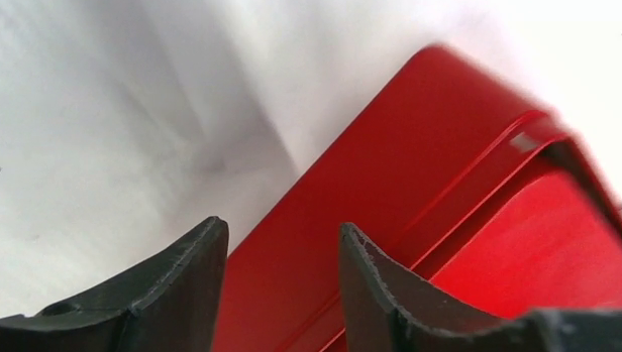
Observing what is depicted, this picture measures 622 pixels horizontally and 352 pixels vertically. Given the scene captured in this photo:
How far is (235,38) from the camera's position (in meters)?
0.139

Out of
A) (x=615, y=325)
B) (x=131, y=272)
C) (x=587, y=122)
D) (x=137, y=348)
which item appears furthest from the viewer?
(x=587, y=122)

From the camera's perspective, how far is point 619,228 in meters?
0.165

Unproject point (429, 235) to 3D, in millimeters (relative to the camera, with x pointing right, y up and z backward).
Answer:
(36, -18, -135)

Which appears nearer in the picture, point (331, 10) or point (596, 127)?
point (331, 10)

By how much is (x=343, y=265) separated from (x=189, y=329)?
0.153 feet

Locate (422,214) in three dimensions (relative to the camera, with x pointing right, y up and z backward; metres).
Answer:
(0.035, -0.012, -0.139)

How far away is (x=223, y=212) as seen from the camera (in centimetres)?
18.0

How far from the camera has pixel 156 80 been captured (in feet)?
0.449

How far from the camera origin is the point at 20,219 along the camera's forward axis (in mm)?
147

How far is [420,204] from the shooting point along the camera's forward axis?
14.1 cm

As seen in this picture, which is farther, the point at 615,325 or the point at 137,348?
the point at 137,348

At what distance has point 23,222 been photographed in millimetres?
148

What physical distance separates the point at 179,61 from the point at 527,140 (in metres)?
0.107

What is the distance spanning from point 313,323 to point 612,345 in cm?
12.6

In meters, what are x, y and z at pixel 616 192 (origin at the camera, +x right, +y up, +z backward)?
(0.208, -0.011, -0.303)

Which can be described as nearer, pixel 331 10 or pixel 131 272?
pixel 131 272

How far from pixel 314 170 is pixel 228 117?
0.145 ft

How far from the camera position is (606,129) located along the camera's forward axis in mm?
253

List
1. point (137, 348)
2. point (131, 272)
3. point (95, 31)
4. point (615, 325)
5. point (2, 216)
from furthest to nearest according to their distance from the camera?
point (2, 216), point (95, 31), point (131, 272), point (137, 348), point (615, 325)

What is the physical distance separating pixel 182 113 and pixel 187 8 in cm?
3.5

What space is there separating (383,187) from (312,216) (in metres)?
0.033

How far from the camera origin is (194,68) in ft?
0.456
